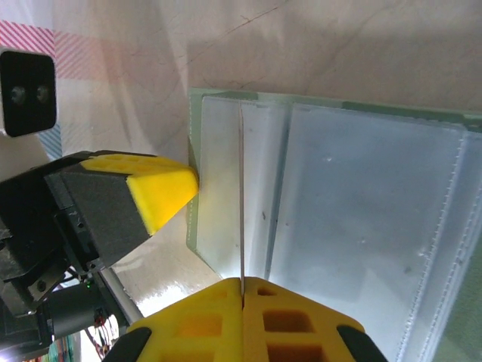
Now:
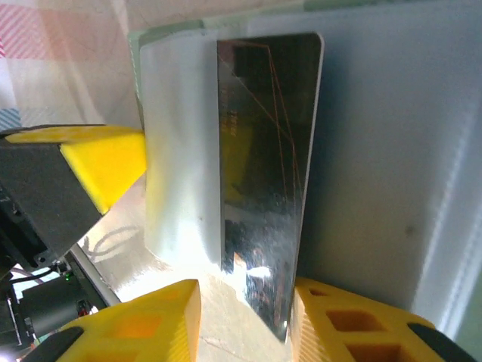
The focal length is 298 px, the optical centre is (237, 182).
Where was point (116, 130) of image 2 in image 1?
[169, 165]
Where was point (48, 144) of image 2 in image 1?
[117, 174]
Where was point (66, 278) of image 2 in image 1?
[88, 285]
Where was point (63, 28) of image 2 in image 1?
[123, 66]
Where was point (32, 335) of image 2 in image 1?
[52, 336]
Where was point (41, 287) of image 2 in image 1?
[62, 292]
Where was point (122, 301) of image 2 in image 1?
[143, 312]
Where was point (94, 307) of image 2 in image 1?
[112, 316]
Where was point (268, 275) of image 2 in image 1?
hidden
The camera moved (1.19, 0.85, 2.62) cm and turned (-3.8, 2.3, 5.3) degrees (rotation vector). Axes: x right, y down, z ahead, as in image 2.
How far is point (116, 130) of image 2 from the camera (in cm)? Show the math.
Same point in image 1: (169, 165)
Lens distortion: small
Without the rotation = (169, 165) rotated by (3.8, -2.3, -5.3) degrees = (154, 152)
Disparity in x = 154 - 116 = 38 px
Pixels from centre = 154 - 237 = -83 px
Depth = (focal length × move right - pixels from centre × move ahead) / disparity = (298 × 1.19 - (-83) × 2.62) / 38 = (354.62 - (-217.46)) / 38 = 572.08 / 38 = 15.1 cm
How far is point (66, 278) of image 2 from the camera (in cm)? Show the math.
Same point in image 1: (88, 285)
Lens distortion: small
Without the rotation = (88, 285) rotated by (3.8, -2.3, -5.3) degrees = (86, 279)
Disparity in x = 86 - 66 = 20 px
Pixels from centre = 86 - 237 = -151 px
Depth = (focal length × move right - pixels from centre × move ahead) / disparity = (298 × 1.19 - (-151) × 2.62) / 20 = (354.62 - (-395.62)) / 20 = 750.24 / 20 = 37.5 cm
